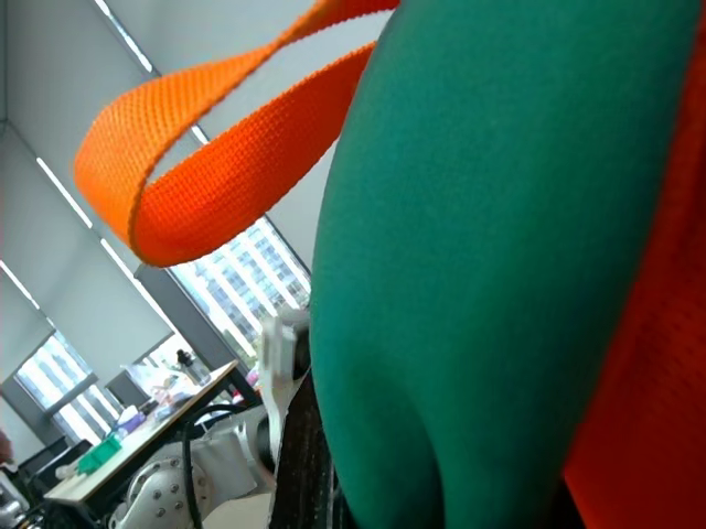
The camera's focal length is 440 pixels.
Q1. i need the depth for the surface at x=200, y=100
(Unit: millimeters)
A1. 67 mm.

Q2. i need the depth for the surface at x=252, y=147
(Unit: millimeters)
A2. 80 mm.

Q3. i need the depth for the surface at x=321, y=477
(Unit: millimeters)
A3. 63 mm.

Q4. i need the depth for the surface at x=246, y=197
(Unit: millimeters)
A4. 83 mm.

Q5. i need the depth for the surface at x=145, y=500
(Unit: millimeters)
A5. 297 mm.

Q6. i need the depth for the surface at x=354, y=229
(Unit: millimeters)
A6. 53 mm.

